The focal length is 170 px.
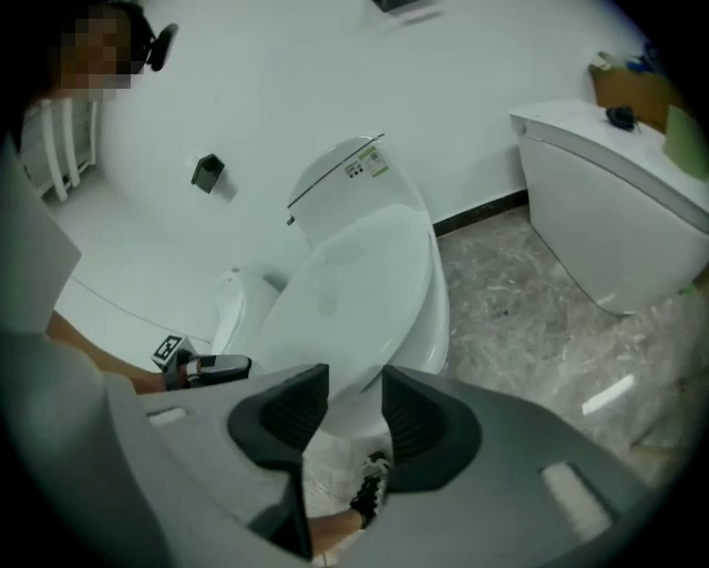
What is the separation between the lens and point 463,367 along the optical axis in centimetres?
46.1

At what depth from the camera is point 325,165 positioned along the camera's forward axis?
42.1 cm

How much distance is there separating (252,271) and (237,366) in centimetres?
134.3

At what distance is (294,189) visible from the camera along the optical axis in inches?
18.74

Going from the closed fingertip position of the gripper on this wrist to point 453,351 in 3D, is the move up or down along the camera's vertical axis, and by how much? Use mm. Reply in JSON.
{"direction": "down", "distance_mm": 185}

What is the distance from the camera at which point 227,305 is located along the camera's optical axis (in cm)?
103.6

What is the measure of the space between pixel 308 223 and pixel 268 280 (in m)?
1.05

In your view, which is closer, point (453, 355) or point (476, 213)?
point (453, 355)

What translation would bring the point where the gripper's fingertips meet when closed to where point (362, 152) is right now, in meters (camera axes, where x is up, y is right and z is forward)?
(0.395, 0.025, 0.268)

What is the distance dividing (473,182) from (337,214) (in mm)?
675

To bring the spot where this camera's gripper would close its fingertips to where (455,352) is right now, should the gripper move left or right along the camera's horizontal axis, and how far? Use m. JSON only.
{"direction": "right", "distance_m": 0.353}

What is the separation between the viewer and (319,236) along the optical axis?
22.08 inches

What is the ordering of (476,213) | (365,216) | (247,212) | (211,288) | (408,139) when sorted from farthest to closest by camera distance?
(211,288) → (247,212) → (476,213) → (408,139) → (365,216)

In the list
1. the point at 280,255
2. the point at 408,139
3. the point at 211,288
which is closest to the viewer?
the point at 408,139

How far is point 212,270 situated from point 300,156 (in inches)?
57.36

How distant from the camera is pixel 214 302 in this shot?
1379mm

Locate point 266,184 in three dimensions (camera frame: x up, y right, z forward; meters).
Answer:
(0.517, -0.471, 0.747)

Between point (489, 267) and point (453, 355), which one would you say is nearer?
point (453, 355)

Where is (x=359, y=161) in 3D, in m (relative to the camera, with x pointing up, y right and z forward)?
(0.328, 0.010, 0.395)

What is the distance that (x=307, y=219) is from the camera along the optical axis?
0.53 metres

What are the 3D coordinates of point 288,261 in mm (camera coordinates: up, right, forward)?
(158, -494, 1175)

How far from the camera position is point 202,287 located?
1.30 m

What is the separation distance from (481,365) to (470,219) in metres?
0.72

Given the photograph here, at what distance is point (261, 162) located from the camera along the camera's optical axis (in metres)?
0.66

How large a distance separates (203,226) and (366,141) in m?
1.33

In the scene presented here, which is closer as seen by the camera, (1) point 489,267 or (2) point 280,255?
(1) point 489,267

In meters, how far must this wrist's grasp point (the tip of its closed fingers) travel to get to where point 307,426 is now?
0.05
